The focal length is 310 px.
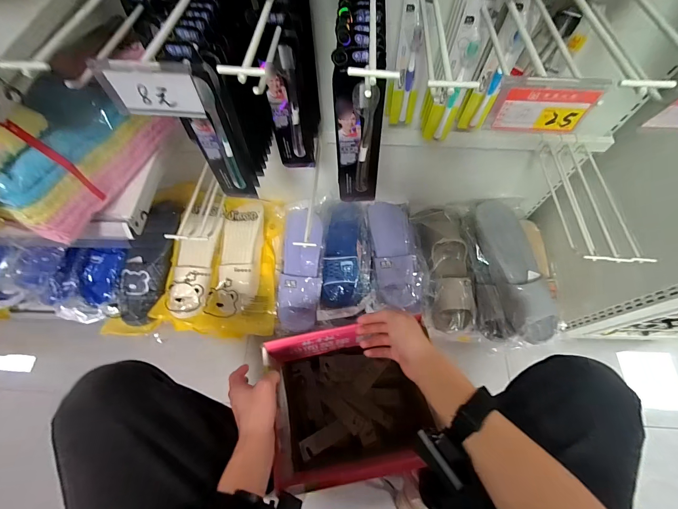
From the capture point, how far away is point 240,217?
0.869 metres

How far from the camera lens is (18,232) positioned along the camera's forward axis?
46.1 centimetres

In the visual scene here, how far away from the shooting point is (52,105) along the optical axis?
0.404 m

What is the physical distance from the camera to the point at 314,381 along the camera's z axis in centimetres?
84.7

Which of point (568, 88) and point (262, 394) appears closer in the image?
point (568, 88)

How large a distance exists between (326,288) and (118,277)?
0.548 m

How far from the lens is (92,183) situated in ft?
1.457

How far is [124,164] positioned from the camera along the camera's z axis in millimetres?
493

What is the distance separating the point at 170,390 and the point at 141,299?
43.9cm

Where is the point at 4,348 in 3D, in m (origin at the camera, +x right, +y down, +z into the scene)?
(-1.281, 0.360, 1.171)

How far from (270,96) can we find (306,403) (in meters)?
0.744

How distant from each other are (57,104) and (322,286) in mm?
596

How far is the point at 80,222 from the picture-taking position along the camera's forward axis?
1.480 ft

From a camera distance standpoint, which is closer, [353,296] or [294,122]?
[294,122]

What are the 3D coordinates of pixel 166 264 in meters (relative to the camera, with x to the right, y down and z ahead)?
(-0.459, 0.026, 0.815)

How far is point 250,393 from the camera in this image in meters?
0.431

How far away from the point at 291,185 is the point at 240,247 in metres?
0.228

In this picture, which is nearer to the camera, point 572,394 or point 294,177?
point 572,394

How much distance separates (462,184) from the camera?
2.900 ft

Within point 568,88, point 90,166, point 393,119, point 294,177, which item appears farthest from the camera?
point 294,177

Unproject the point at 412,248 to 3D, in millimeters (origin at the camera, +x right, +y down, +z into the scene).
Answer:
(211, -18, 883)

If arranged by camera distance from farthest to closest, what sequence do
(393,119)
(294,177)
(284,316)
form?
(294,177) → (284,316) → (393,119)

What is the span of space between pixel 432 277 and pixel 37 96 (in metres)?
0.847
